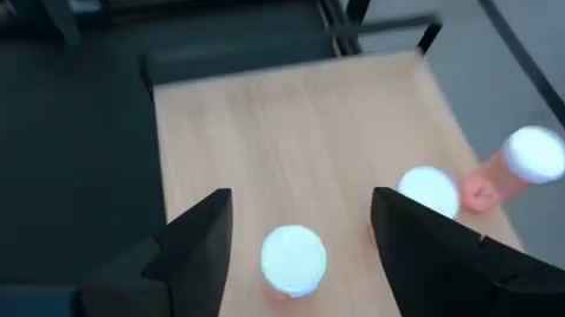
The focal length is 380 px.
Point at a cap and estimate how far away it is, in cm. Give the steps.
Pixel: (427, 186)
Endpoints: (405, 174), (459, 201)
Span in the image = √((459 - 405)² + (201 - 174)²) = 60 px
Physical span ≈ 2.5 cm
Distance = focal length × physical span / span in the image = 380 × 2.5 / 60 = 15.8 cm
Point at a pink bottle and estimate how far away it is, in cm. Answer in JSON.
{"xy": [530, 163], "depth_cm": 17.9}
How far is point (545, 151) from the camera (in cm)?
18.0
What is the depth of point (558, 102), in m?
1.490
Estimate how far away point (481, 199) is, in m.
0.221
